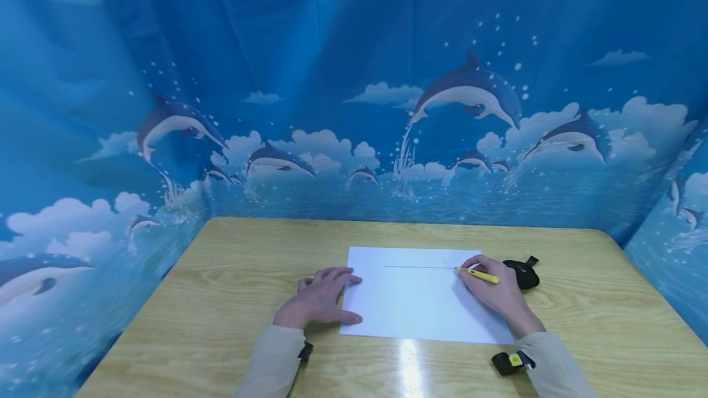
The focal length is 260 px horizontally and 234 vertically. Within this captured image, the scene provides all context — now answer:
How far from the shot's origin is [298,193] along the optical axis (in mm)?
640

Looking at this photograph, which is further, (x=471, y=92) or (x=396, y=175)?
(x=396, y=175)

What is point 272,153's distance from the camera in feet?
1.800

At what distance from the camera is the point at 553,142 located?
0.495 metres

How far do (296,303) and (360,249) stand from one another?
0.227m

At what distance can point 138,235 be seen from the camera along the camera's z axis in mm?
517

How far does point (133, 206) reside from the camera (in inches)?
19.67

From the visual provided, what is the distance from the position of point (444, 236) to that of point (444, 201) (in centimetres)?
9.5

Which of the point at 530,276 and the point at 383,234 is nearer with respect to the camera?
the point at 530,276

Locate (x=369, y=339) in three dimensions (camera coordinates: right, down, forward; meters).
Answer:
(0.026, 0.271, 0.459)

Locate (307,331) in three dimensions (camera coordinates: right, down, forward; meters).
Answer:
(-0.085, 0.263, 0.472)

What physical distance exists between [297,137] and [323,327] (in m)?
0.400

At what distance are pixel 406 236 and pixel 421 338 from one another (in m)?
0.249

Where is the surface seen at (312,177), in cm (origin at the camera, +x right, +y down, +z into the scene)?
(-9.8, -5.6, 60.1)

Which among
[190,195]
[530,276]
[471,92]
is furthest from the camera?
[190,195]

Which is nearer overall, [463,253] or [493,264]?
[493,264]

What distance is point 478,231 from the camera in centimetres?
63.8

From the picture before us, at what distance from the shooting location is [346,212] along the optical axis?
66.7 cm

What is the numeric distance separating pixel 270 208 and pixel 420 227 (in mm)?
390

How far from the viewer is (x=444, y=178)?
1.865 feet

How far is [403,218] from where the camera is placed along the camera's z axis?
66.4 centimetres

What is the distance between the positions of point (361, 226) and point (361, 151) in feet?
0.736

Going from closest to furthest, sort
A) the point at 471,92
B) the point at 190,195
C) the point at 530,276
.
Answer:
the point at 471,92, the point at 530,276, the point at 190,195
